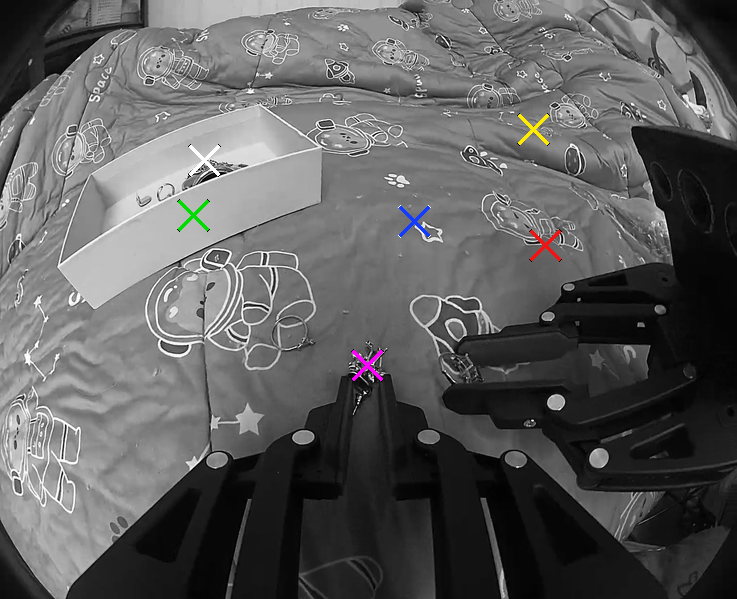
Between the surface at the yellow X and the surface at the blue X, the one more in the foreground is the surface at the blue X.
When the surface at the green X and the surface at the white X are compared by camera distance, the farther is the surface at the white X.
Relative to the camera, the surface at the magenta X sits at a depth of 12.8 centimeters.
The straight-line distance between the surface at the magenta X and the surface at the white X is 27.5 centimeters.
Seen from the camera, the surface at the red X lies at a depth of 20.3 centimeters.
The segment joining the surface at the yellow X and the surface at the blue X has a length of 35.0 centimeters.
